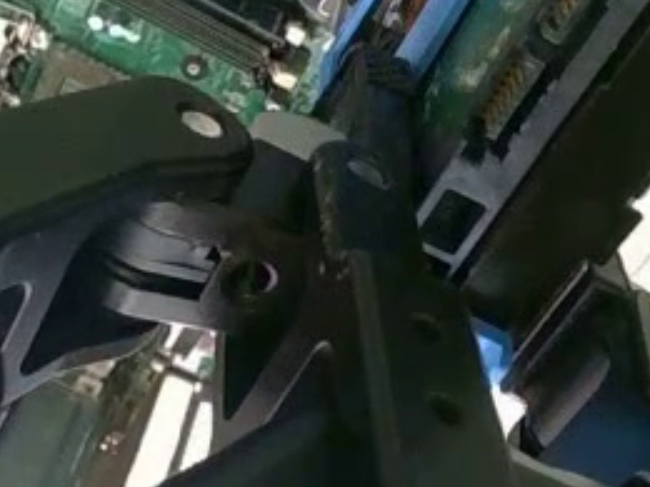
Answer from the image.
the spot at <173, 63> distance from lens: 0.435 metres.
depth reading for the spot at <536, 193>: 0.123 metres.
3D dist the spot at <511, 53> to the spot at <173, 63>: 0.330 metres.
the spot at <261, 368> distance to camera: 0.104 metres.
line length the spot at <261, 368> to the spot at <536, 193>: 0.043 metres.
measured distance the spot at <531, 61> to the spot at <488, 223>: 0.022 metres.
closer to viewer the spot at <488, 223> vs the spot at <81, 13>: The spot at <488, 223>.
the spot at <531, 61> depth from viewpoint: 0.118 metres.
